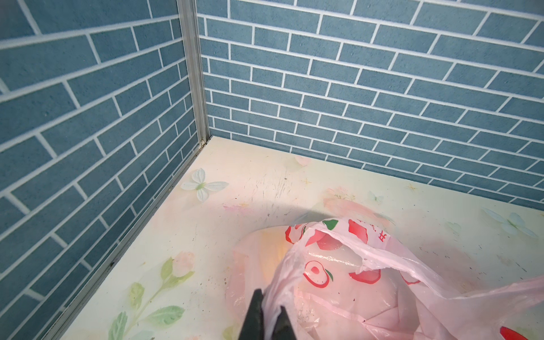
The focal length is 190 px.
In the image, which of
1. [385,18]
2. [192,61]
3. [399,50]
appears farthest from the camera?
[192,61]

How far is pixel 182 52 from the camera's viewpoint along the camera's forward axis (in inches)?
19.56

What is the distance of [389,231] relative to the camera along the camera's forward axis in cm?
46.4

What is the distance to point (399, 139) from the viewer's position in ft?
1.862

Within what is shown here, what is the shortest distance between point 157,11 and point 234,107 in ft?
0.901

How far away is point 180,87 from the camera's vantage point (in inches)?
20.54

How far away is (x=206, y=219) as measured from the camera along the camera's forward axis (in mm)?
434

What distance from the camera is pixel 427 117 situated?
51.3 centimetres

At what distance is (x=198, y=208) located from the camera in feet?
1.485

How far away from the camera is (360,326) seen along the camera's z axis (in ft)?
0.949

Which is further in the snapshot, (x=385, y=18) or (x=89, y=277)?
(x=385, y=18)

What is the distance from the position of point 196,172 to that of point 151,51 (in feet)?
0.881

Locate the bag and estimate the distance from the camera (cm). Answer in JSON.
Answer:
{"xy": [339, 280], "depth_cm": 32.3}

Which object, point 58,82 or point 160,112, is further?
point 160,112

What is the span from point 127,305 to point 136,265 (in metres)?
0.064

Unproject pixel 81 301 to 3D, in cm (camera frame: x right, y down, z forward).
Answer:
(-33.1, 19.3, 34.2)

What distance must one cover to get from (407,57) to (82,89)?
64.0cm

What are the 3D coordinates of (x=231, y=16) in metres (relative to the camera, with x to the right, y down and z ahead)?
(-0.082, -0.388, 0.466)
